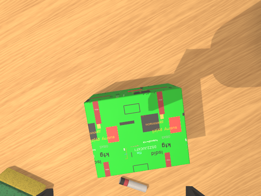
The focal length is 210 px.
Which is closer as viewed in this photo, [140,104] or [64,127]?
[140,104]

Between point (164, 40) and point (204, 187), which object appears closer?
point (164, 40)

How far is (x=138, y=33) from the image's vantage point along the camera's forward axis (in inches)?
11.70

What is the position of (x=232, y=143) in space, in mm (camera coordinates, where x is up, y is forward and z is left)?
(-72, 326, -162)

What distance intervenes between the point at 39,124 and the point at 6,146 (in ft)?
0.211

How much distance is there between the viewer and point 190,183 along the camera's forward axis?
0.334m

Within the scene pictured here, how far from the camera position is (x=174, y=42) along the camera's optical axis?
0.301m

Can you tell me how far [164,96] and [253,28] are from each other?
0.608 feet

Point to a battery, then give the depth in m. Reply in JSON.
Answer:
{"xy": [133, 184], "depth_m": 0.321}

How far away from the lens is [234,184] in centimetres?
33.7

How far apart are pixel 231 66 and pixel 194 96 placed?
0.072 metres

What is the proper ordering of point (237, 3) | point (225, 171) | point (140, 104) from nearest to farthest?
1. point (140, 104)
2. point (237, 3)
3. point (225, 171)

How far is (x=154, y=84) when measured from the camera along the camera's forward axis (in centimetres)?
30.9

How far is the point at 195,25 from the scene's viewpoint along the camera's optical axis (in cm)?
29.8

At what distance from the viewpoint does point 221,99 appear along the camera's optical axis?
31.6cm

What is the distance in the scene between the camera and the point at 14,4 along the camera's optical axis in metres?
0.286

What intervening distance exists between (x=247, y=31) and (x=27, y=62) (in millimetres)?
326

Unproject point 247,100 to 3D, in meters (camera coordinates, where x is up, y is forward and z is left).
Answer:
(-0.004, 0.317, -0.181)

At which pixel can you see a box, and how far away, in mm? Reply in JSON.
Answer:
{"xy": [137, 129], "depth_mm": 241}
